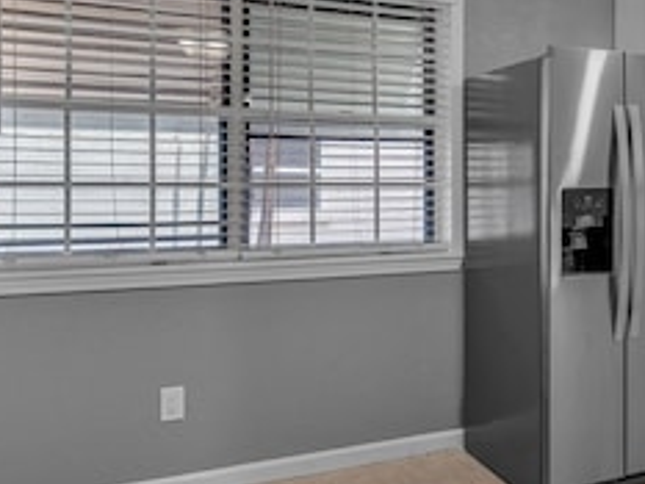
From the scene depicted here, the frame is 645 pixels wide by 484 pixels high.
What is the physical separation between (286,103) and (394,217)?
2.24ft

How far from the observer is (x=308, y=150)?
339 centimetres

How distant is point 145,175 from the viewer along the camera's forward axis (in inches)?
128

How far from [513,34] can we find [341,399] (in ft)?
6.16

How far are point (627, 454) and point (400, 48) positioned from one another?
2.01 meters

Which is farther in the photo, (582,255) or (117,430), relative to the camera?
(117,430)

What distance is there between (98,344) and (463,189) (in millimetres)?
1599

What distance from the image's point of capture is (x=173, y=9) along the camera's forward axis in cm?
324

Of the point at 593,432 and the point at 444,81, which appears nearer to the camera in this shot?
the point at 593,432

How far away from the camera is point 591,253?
281 cm

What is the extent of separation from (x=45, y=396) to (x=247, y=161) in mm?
1121

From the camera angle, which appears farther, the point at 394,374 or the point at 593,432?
the point at 394,374

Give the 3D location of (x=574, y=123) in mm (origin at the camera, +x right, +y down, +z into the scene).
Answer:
(949, -450, 2750)

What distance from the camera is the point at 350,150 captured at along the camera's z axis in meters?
3.44

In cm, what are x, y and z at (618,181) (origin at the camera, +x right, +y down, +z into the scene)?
(114, -23, 277)

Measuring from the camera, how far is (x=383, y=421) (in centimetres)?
354

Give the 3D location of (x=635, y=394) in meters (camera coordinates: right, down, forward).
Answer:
(1.23, 0.61, 2.86)

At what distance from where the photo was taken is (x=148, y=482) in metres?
3.34

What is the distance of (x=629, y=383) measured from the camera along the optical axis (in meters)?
2.85

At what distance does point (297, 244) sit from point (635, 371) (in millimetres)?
1503

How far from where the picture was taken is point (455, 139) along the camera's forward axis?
11.5 feet
